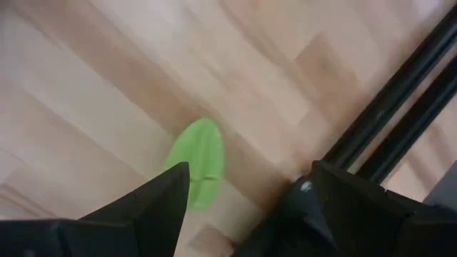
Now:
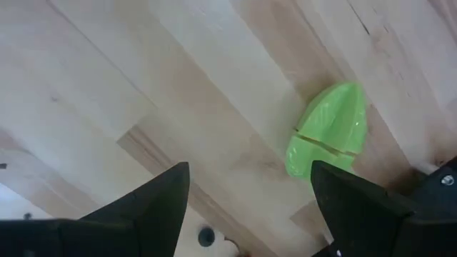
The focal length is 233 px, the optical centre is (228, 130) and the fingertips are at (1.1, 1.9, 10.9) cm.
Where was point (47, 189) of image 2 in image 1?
out of view
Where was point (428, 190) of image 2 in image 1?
[289, 199]
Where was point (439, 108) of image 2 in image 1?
[292, 126]
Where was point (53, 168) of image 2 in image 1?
out of view
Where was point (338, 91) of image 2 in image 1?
[190, 126]
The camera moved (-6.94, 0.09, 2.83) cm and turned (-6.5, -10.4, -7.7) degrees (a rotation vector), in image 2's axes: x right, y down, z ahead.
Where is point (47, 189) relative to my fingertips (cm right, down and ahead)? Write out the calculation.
Same point in image 1: out of view, so can't triangulate
Estimated depth ≈ 18.6 cm
Right of the camera ≈ -14.7 cm
Down from the camera ≈ 4.8 cm
From the fingertips = (right, down, depth) − fingertips = (-14.7, 4.8, 18.6) − (1.1, 1.9, 10.9) = (-15.8, 2.9, 7.7) cm
Between the fingers? no
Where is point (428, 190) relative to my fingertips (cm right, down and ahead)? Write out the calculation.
Same point in image 1: (289, 199)
Lens distortion: small
Corrected for the turn = (289, 199) rotated by (6.5, 10.4, 7.7) degrees = (326, 185)
Parallax in x = 326 − 428 = -102 px
Pixels from centre = 326 − 228 = 98 px
Depth = (focal length × move right − pixels from centre × move ahead) / parallax = (233 × (-6.94) − 98 × 2.83) / (-102) = (-1617.02 − 277.34) / (-102) = -1894.36 / (-102) = 18.6 cm
Right of the camera ≈ 16.2 cm
Down from the camera ≈ 4.9 cm
From the fingertips = (right, down, depth) − fingertips = (16.2, 4.9, 18.6) − (1.1, 1.9, 10.9) = (15.1, 3.0, 7.7) cm
Between the fingers? no
